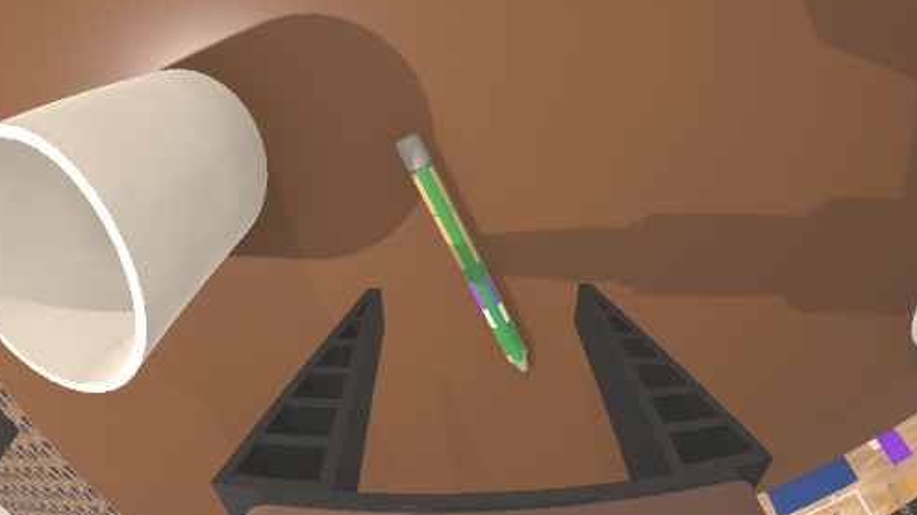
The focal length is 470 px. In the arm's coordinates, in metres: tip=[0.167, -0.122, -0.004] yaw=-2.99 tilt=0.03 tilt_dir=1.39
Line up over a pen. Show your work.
Pen: pixel (462, 247)
Where the gripper would land: (476, 258)
Gap right in the picture: about -0.005 m
Gap up in the picture: about 0.006 m
Picture right, in the arm's axes = (cos(yaw), sin(yaw)) = (cos(-2.99), sin(-2.99)) = (-0.989, -0.151)
Picture up, in the arm's axes = (-sin(yaw), cos(yaw)) = (0.151, -0.989)
Move = gap right * picture right + gap up * picture up = -0.005 * (-0.989, -0.151) + 0.006 * (0.151, -0.989) = (0.006, -0.005) m
Goal = tip + move = (0.167, -0.122) + (0.006, -0.005) = (0.173, -0.127) m
Length of the move = sqrt(0.006^2 + (-0.005)^2) = 0.008 m
Lined up before the move (within 0.02 m)? 0.008 < 0.02, so yes
